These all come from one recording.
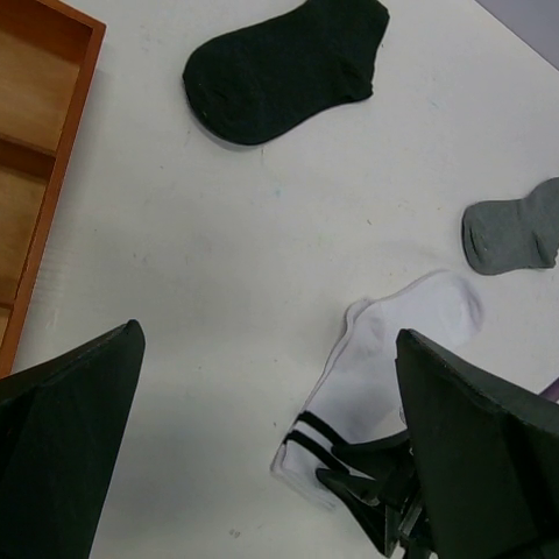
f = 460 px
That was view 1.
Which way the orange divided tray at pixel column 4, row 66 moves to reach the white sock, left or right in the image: right.
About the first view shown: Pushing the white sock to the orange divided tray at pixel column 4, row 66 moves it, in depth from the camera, closer
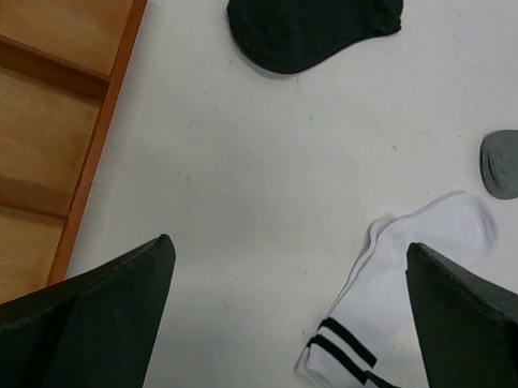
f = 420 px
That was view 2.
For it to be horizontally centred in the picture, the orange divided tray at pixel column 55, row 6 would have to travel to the right.
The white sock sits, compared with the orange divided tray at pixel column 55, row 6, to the right in the photo.
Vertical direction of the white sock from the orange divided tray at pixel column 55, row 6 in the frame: down
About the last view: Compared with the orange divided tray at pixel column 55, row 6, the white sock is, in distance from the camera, farther.
